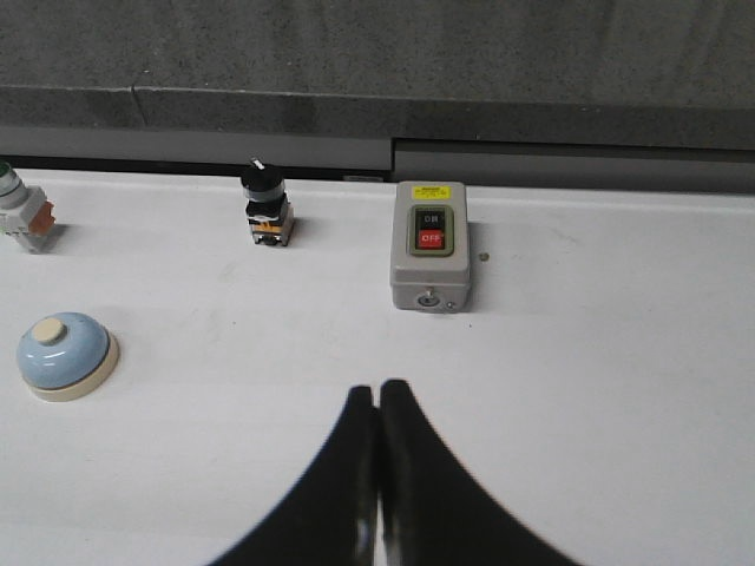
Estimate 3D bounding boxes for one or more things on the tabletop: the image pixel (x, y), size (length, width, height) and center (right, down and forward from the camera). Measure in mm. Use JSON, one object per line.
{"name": "blue round button", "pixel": [61, 349], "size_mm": [54, 41, 42], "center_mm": [-214, 51, 406]}
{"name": "gray switch box", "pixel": [429, 256], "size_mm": [93, 57, 53], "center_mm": [40, -27, 459]}

